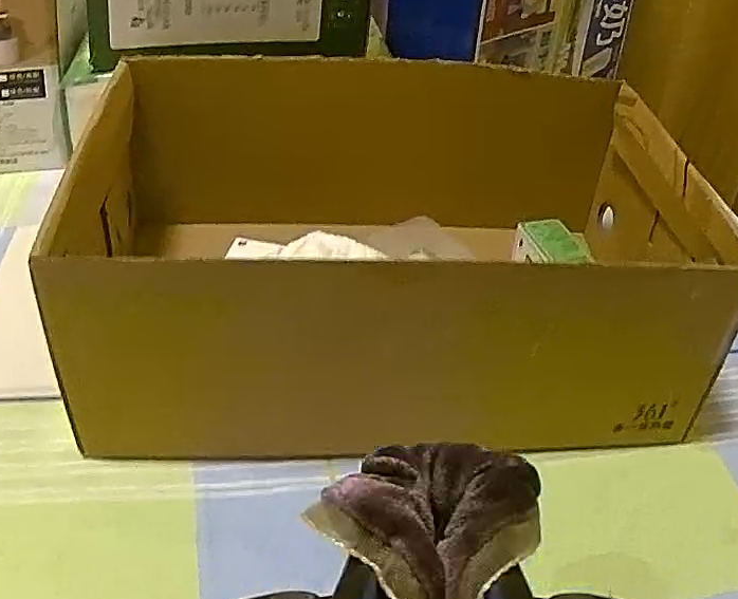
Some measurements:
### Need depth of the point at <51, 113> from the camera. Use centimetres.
57.7 cm.

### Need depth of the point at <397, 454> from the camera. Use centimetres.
16.2 cm.

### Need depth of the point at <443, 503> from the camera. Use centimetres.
14.7 cm.

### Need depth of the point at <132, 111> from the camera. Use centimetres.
47.2 cm.

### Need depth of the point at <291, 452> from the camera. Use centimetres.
39.7 cm.

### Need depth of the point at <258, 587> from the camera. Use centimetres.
34.1 cm.

